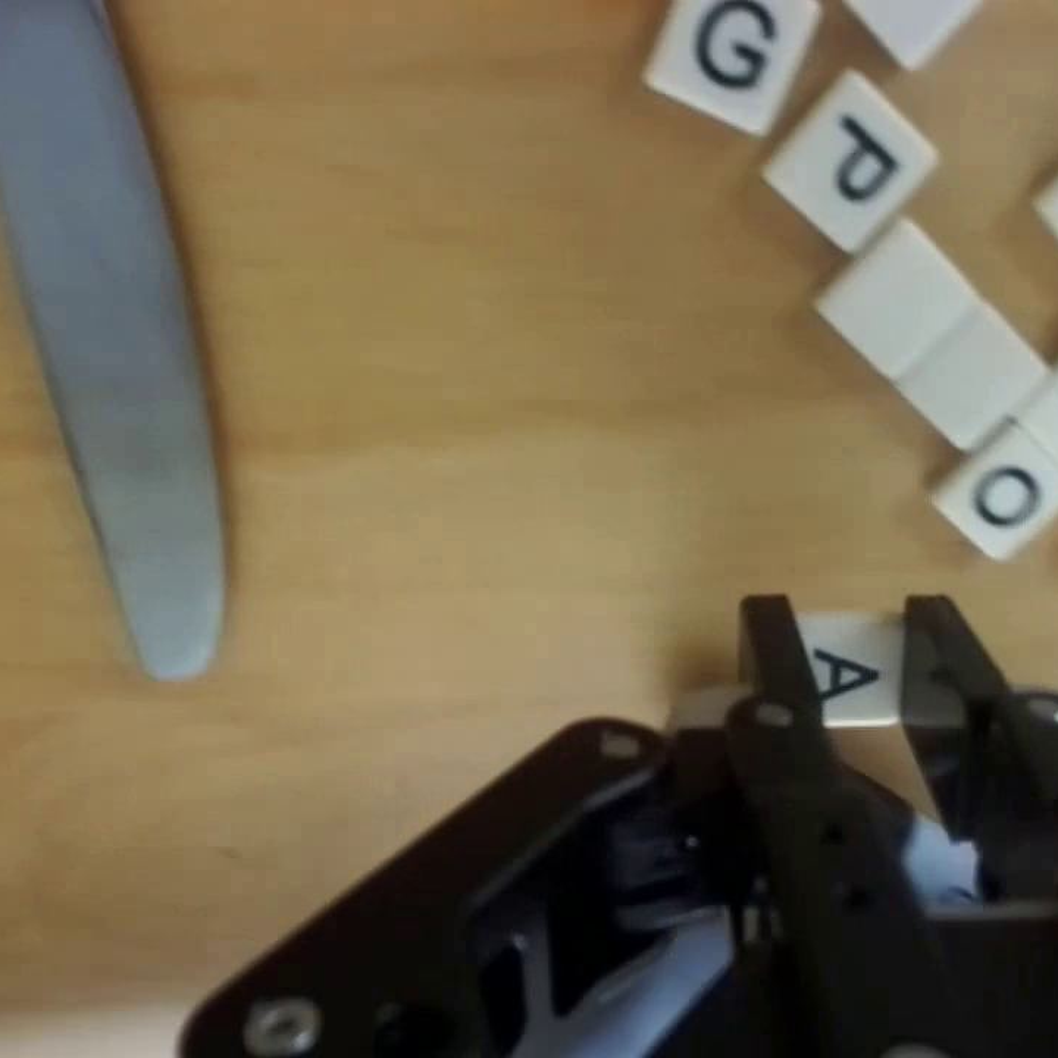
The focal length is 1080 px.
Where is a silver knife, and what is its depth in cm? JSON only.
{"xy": [110, 368], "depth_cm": 15.9}
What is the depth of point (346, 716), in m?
0.194
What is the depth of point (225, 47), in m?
0.144
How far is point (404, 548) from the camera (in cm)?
17.9
